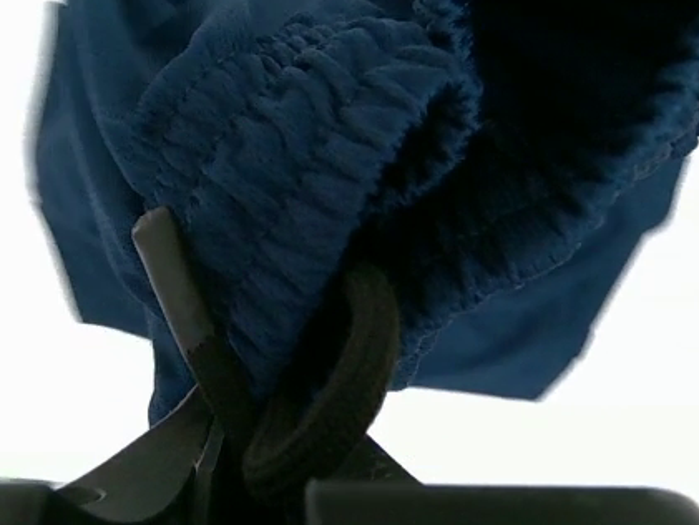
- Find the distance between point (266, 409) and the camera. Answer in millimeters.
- 99 millimeters
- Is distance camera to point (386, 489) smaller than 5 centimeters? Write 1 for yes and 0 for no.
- 1
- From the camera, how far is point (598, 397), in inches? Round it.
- 16 inches
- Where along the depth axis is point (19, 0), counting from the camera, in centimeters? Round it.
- 26 centimeters
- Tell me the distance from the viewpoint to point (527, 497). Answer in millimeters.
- 34 millimeters
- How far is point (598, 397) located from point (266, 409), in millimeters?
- 361 millimeters
